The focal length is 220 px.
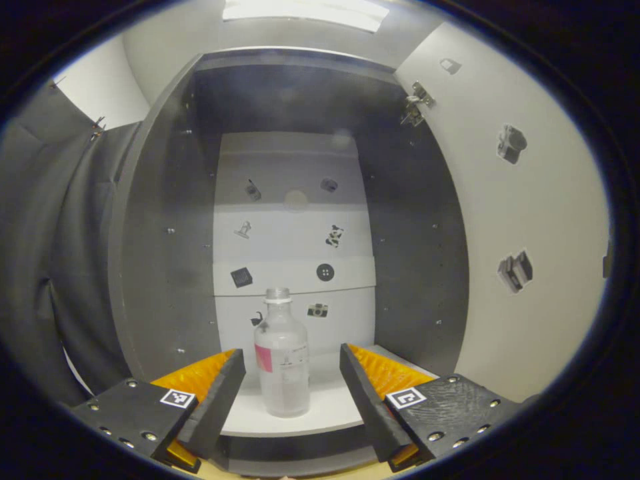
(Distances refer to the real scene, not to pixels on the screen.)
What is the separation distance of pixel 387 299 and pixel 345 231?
198 millimetres

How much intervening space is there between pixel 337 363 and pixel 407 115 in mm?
554

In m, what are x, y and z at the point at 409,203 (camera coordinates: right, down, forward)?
(0.160, -0.074, 0.352)

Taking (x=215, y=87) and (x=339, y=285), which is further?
(x=339, y=285)

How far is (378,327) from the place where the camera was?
17.42 inches

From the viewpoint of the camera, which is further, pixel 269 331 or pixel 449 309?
pixel 449 309

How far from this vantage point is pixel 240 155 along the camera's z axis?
0.466 meters

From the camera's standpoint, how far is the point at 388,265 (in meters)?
0.427

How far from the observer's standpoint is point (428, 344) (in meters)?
0.278

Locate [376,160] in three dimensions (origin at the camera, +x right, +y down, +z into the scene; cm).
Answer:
(13.4, -20.6, 44.8)

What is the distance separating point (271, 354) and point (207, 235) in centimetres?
29.0

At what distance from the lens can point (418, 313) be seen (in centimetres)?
31.9

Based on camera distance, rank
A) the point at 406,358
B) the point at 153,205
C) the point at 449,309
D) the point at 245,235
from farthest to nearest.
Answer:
the point at 245,235 > the point at 406,358 > the point at 449,309 > the point at 153,205

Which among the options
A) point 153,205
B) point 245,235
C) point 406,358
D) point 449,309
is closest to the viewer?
point 153,205

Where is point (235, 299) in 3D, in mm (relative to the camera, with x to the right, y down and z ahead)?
(-170, 139, 392)

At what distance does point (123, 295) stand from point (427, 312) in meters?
0.386

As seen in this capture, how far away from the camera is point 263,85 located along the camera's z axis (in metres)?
0.295

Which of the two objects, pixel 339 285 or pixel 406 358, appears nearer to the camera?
pixel 406 358

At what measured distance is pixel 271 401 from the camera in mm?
179

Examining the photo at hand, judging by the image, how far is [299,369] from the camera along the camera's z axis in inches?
7.41

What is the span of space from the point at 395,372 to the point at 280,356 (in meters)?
0.129

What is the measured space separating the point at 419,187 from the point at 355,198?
20.9cm

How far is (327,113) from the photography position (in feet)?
1.379
